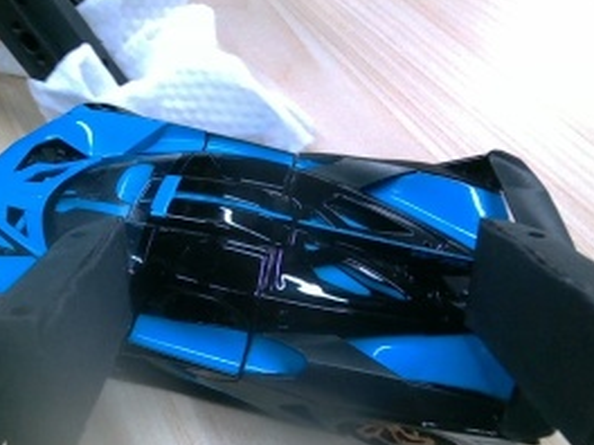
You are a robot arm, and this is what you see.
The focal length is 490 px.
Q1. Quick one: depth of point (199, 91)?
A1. 0.136 metres from the camera.

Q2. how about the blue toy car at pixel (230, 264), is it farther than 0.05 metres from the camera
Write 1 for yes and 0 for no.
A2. 1

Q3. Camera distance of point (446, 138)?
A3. Roughly 0.176 metres from the viewpoint.

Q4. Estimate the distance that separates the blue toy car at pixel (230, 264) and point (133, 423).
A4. I get 0.051 metres.

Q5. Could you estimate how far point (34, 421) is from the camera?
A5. Somewhere near 0.058 metres.

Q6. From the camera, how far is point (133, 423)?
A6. Roughly 0.110 metres from the viewpoint.

